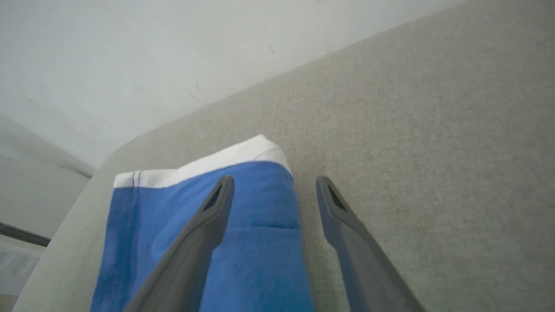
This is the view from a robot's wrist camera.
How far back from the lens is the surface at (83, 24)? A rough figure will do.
Around 45 centimetres.
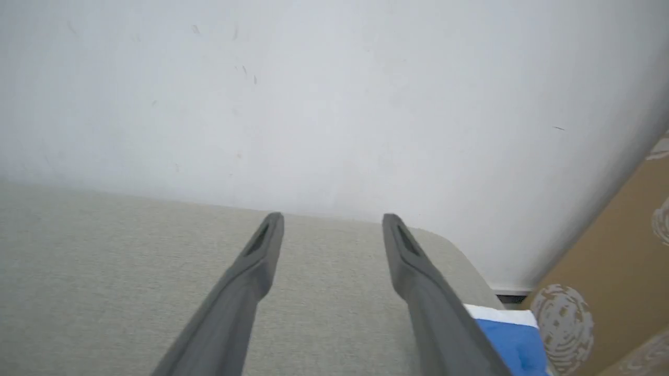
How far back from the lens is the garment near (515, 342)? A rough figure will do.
Around 26 centimetres.
